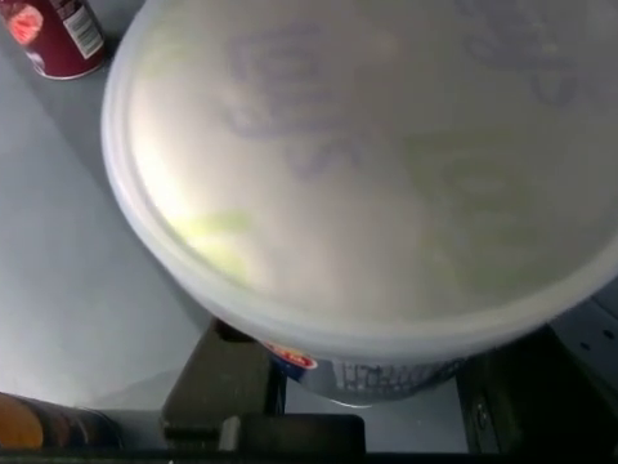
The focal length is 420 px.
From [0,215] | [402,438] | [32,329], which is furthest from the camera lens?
[0,215]

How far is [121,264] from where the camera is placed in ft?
0.900

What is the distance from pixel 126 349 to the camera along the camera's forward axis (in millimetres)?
244

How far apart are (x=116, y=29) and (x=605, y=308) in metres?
0.436

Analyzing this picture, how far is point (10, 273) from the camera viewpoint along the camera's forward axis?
27.7 cm

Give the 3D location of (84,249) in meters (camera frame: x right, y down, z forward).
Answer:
(-0.147, 0.012, 0.282)

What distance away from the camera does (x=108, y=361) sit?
241 mm

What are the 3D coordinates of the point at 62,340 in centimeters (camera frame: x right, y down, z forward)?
(-14.3, 6.3, 25.0)

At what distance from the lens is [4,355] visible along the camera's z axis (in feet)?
0.814

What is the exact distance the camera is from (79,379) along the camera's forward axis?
0.779ft

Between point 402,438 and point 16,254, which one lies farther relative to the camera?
point 16,254

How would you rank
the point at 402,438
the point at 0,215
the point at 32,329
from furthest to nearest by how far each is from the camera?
the point at 0,215, the point at 32,329, the point at 402,438

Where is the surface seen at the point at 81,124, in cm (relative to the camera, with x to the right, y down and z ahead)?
(-18.2, -8.6, 34.6)

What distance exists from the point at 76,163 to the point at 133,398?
0.617 ft

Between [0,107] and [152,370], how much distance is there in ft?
0.919

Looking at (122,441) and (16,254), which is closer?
(122,441)

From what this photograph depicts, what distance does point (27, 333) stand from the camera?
254 millimetres

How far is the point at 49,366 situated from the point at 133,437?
0.220 feet

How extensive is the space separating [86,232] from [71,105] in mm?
136

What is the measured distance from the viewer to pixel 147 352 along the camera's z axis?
242mm

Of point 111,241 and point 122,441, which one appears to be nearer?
point 122,441

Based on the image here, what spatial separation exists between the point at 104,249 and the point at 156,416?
116mm

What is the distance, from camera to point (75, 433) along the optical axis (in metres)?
0.184
